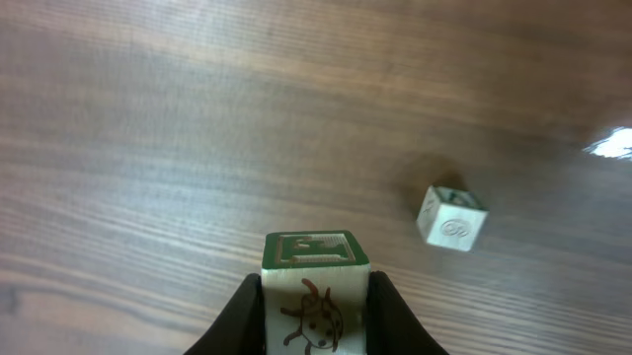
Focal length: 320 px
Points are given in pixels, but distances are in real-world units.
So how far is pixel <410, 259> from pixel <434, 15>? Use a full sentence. The distance of pixel <410, 259> from pixel <434, 15> is about 16.8 centimetres.
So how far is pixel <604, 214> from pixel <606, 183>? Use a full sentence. The distance of pixel <604, 214> from pixel <606, 183> is about 2.3 centimetres.
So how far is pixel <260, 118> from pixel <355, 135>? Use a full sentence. The distance of pixel <260, 118> from pixel <355, 135> is about 6.4 centimetres.
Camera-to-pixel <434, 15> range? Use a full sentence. Relative to the camera, pixel <434, 15> sits at a depth of 18.3 centimetres.
